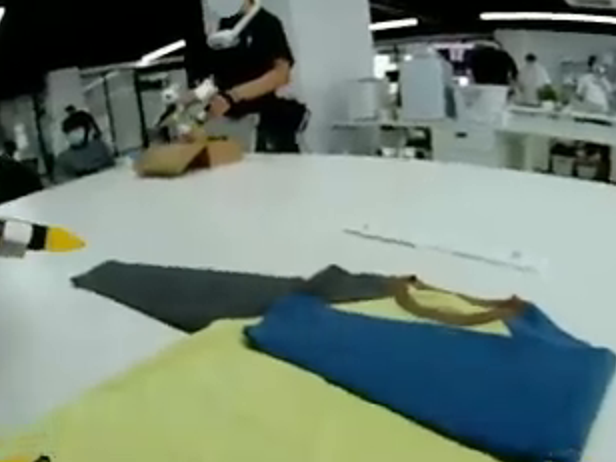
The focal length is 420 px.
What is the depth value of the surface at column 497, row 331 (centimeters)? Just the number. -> 33.4
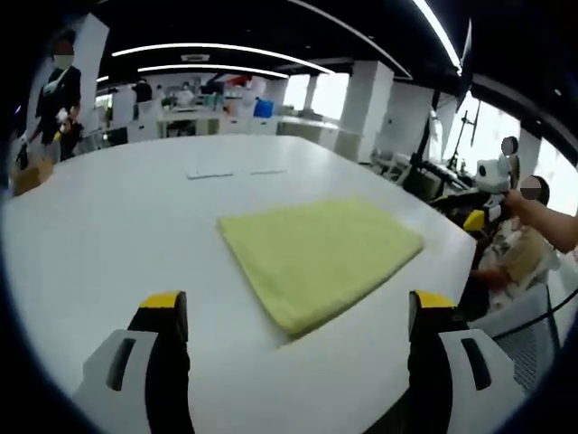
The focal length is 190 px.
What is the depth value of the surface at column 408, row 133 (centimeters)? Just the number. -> 369.9
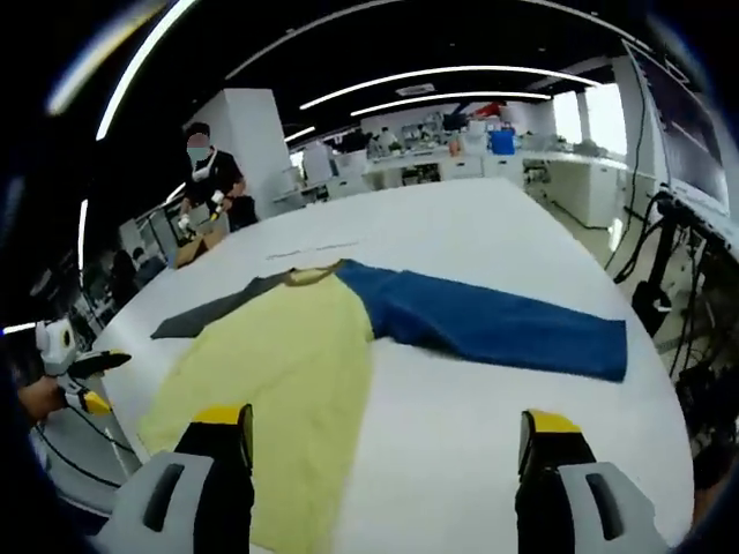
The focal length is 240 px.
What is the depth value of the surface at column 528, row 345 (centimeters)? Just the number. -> 20.4
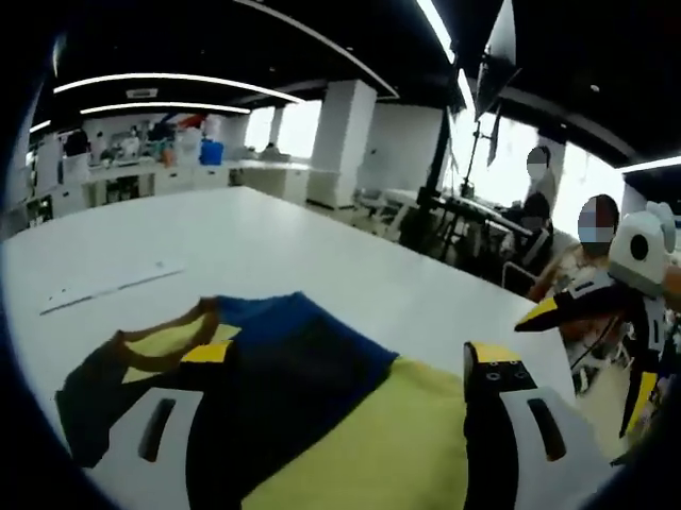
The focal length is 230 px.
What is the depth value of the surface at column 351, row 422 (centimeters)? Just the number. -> 13.7
